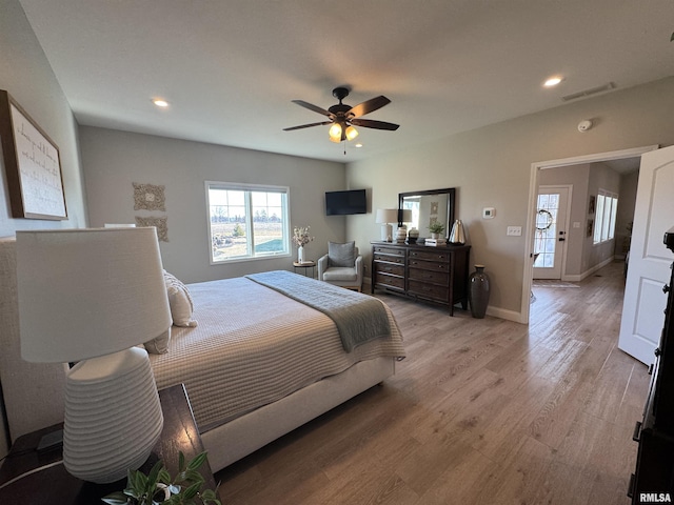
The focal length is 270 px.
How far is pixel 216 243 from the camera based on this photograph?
445 cm

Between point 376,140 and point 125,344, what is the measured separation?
4.15 metres

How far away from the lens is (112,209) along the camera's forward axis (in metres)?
3.56

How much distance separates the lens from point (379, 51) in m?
1.93

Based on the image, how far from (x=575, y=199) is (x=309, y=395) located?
6556mm

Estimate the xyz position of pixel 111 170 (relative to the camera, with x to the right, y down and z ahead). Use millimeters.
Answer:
(-2942, -1063, 3508)

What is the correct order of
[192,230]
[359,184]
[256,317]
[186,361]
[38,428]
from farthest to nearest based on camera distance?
1. [359,184]
2. [192,230]
3. [256,317]
4. [186,361]
5. [38,428]

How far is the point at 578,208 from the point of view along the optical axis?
5.44 m

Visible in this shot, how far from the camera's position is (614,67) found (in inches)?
85.1

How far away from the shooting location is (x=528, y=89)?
2.54 m

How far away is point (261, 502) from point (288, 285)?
64.9 inches

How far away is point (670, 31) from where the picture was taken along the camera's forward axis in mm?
1714

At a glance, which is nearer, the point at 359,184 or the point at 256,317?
the point at 256,317

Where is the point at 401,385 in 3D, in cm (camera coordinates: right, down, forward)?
(54, 111, 224)

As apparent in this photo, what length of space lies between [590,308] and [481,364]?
2.80m

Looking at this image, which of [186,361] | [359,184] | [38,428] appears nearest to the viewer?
[38,428]

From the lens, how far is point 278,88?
2.47m

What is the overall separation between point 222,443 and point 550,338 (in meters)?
3.42

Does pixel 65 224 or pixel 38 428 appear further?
pixel 65 224

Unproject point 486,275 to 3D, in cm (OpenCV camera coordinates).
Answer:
(201, 31, 363)

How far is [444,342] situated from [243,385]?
89.9 inches

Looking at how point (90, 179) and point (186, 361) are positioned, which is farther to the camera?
point (90, 179)

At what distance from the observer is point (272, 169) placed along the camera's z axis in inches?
190
